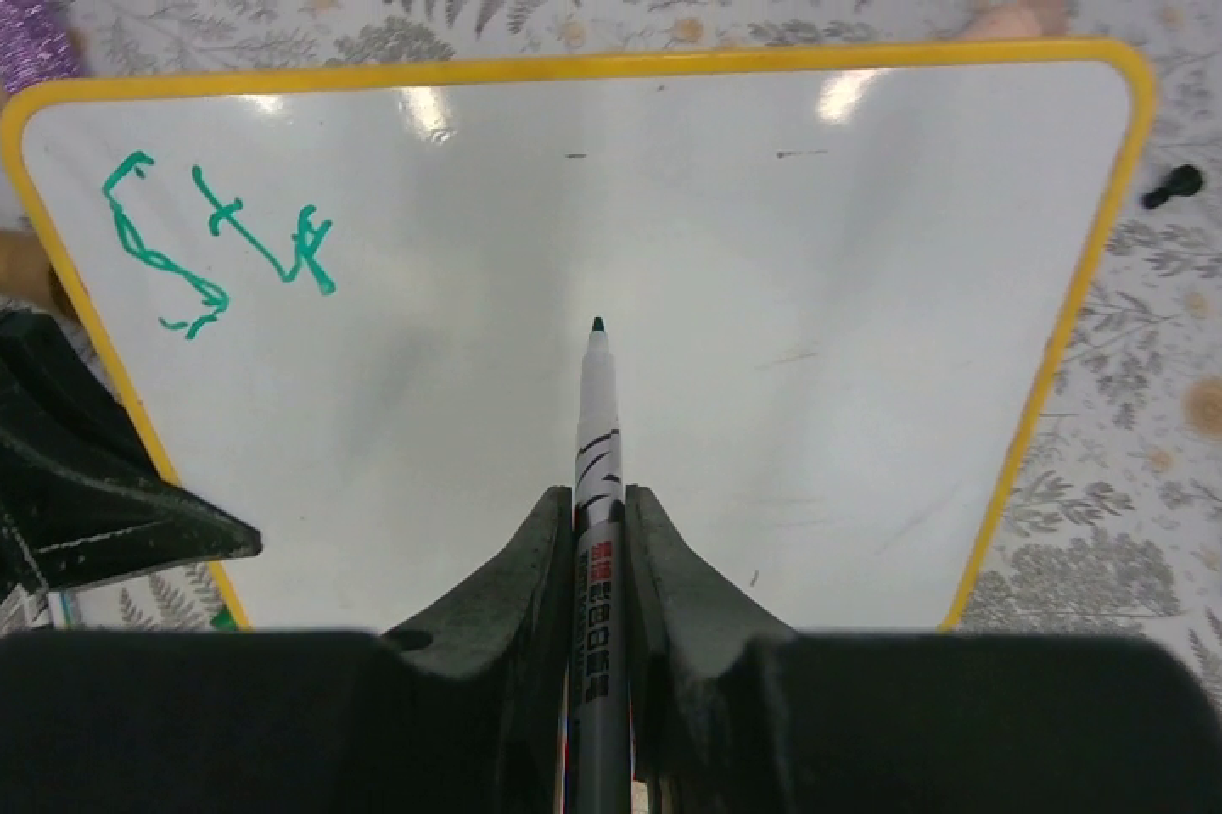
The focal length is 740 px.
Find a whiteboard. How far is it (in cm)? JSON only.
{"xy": [818, 216], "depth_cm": 24.6}
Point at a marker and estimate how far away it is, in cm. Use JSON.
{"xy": [598, 738], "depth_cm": 9.3}
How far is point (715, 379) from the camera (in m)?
0.28
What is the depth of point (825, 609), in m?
0.36
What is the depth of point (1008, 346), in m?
0.28
